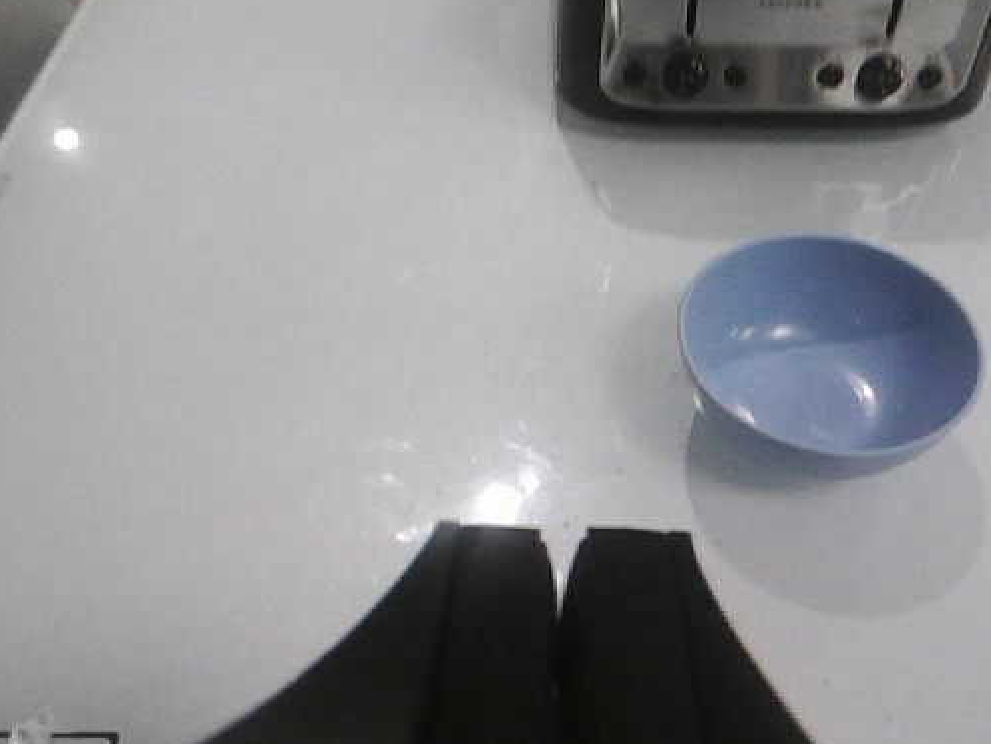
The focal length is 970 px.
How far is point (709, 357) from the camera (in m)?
0.48
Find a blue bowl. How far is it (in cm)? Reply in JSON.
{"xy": [816, 341], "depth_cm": 49.5}
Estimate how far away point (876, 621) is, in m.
0.41
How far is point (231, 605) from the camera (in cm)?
41.2
